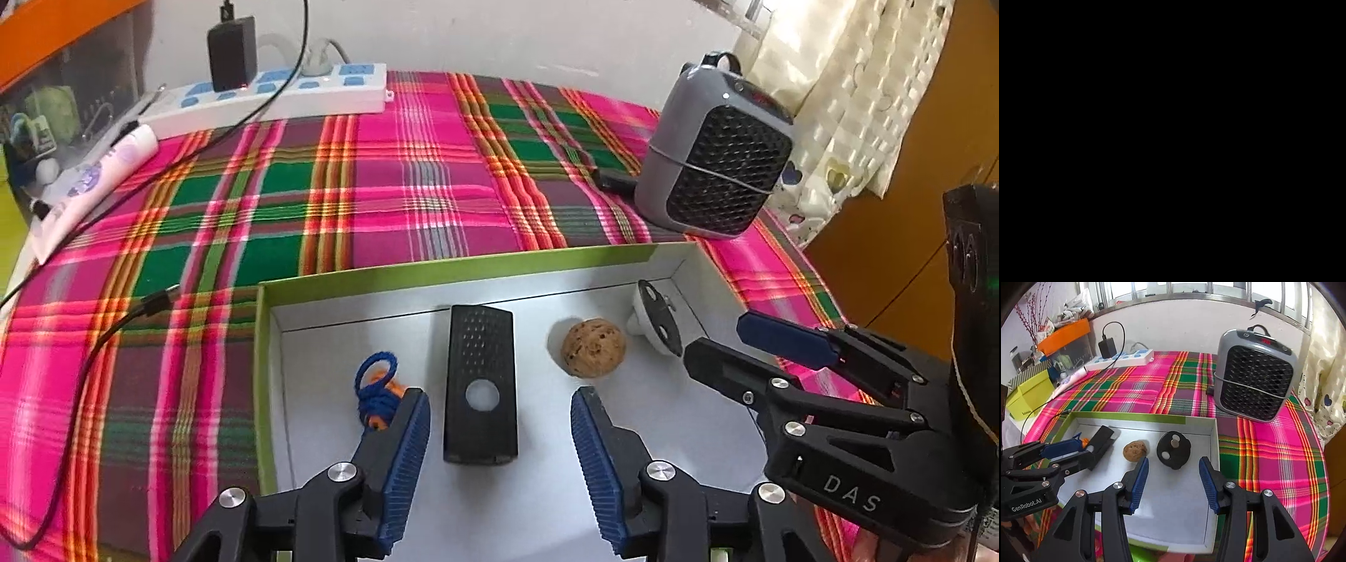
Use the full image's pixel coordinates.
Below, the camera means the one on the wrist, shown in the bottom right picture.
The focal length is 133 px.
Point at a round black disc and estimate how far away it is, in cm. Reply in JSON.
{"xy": [1174, 450], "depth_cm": 15.0}
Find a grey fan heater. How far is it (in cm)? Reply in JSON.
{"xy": [1255, 381], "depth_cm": 13.8}
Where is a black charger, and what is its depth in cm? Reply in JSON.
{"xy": [1107, 348], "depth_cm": 33.2}
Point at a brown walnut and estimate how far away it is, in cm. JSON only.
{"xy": [1135, 450], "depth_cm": 14.8}
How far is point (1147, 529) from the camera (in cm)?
11.0
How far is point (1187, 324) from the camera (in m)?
0.367
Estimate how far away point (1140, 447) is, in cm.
15.2
